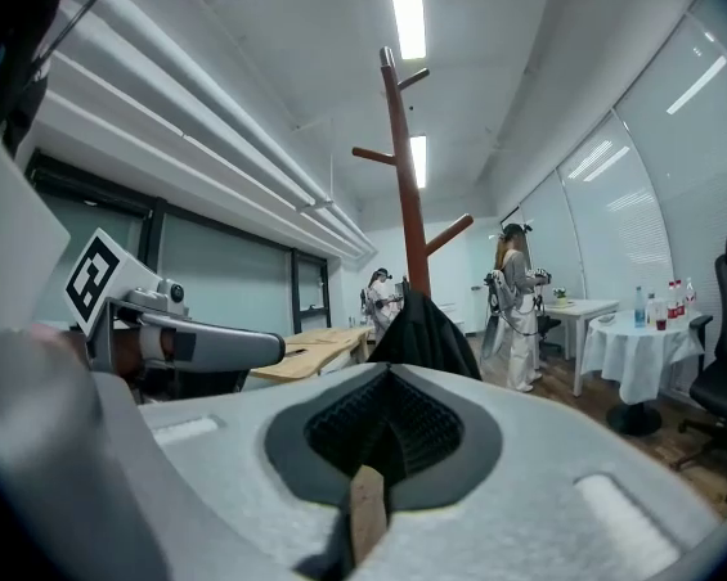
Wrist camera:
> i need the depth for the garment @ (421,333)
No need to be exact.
0.19 m
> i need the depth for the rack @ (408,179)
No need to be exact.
0.28 m
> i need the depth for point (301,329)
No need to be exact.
2.87 m
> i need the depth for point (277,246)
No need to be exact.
2.37 m
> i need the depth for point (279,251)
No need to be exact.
2.46 m
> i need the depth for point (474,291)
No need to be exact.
3.69 m
